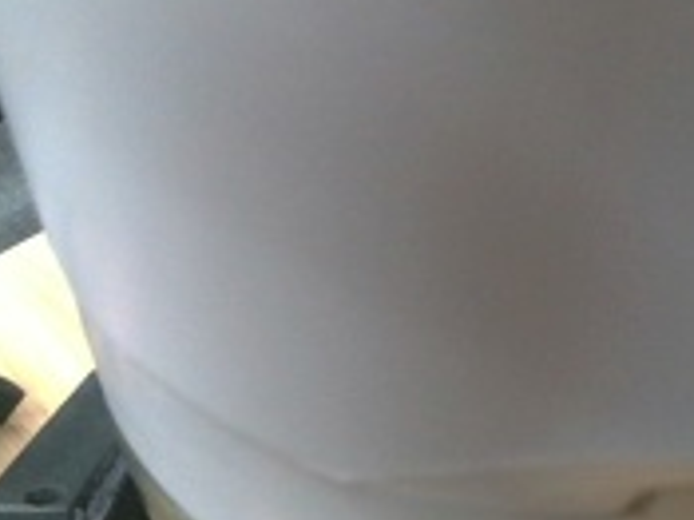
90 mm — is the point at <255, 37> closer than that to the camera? Yes.
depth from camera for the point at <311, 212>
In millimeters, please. 43
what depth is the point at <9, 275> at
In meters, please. 0.471
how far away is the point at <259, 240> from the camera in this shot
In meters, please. 0.045
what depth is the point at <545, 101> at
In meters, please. 0.037
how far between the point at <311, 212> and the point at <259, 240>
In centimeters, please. 0.4
